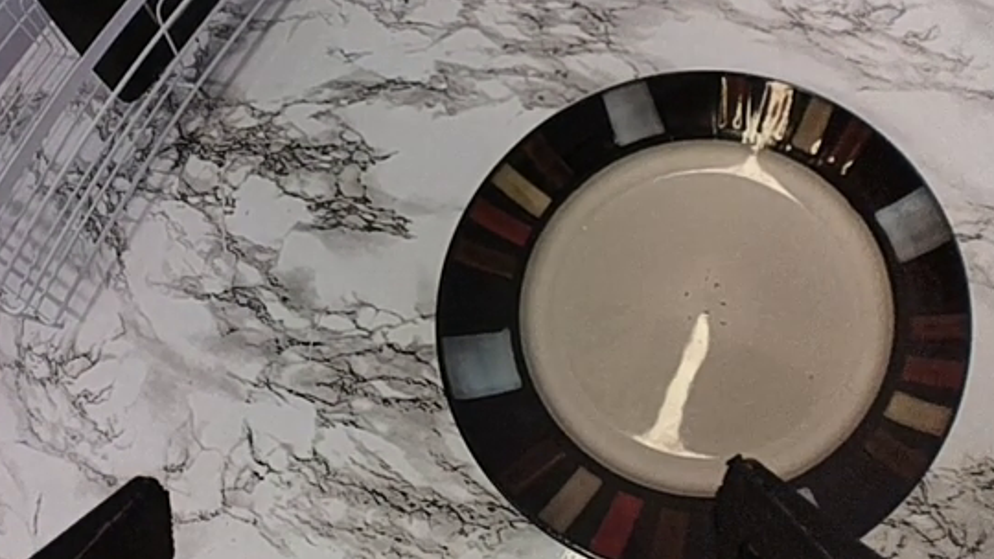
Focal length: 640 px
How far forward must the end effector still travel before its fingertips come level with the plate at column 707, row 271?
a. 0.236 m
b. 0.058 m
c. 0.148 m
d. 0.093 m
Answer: c
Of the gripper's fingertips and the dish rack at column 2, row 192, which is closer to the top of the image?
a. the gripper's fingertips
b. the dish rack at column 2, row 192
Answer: b
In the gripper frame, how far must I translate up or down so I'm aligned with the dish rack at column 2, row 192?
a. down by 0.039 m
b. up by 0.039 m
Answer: a
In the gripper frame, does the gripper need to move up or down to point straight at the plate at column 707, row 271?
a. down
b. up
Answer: a
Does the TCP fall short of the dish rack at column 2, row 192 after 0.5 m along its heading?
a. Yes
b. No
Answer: b
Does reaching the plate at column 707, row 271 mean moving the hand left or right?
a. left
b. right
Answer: b
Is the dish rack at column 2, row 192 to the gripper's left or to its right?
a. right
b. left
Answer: b
